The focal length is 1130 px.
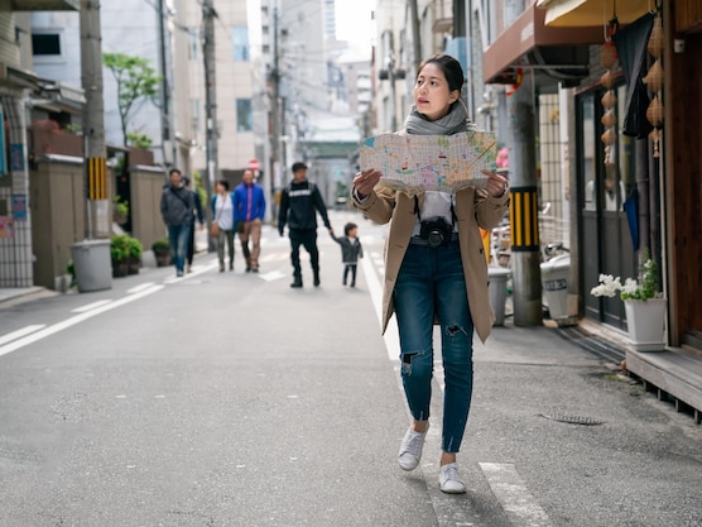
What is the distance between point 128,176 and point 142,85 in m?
9.20

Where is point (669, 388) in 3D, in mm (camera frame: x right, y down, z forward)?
(2157, 846, 7640)

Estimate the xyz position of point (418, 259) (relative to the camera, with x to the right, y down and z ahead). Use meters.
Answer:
(0.32, -0.02, 5.33)

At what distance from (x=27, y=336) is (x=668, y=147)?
659 centimetres

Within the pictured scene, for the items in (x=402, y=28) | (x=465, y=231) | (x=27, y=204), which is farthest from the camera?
(x=402, y=28)

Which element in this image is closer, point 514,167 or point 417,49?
point 514,167

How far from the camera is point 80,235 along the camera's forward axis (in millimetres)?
22590

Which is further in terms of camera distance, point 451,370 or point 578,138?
point 578,138

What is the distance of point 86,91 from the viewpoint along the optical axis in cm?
2006

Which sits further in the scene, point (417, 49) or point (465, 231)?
point (417, 49)

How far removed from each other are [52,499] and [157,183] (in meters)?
28.1

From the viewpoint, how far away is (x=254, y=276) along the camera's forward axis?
20.7 metres

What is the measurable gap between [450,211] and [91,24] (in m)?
16.2

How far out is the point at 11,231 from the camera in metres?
19.4

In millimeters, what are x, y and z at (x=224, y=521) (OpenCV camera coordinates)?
(-532, 1080, 4758)

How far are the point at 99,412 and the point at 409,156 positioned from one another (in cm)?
320

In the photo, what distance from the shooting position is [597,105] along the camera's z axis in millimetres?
12083

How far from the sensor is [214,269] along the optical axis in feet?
76.5

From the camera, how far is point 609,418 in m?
7.26

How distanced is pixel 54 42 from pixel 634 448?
32.9 m

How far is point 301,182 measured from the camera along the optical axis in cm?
1793

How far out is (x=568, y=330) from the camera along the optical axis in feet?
40.2

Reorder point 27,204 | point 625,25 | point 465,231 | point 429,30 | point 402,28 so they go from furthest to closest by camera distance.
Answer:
point 402,28 → point 429,30 → point 27,204 → point 625,25 → point 465,231
